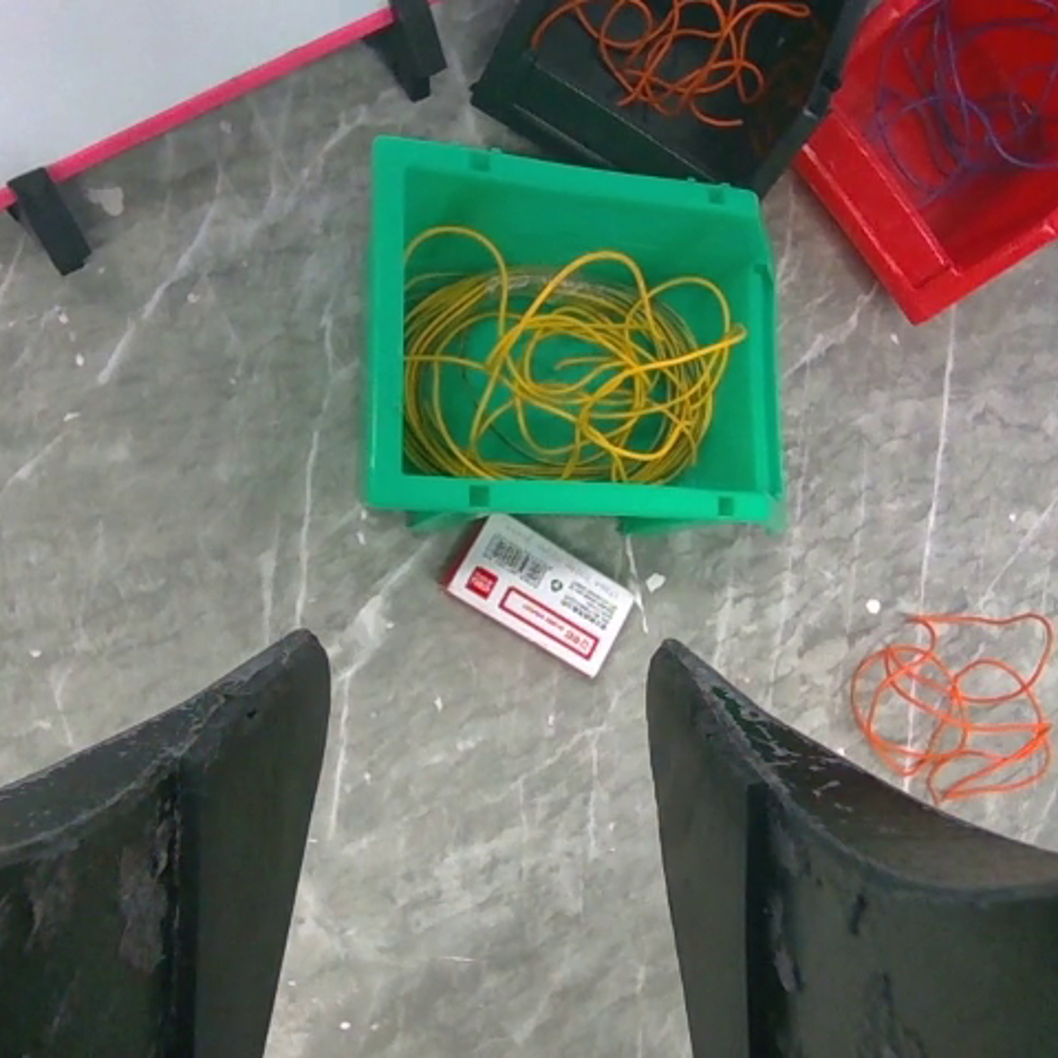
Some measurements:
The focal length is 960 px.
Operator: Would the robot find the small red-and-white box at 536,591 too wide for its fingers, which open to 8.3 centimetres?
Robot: no
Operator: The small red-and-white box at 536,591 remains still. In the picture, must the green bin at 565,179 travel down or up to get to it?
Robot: down
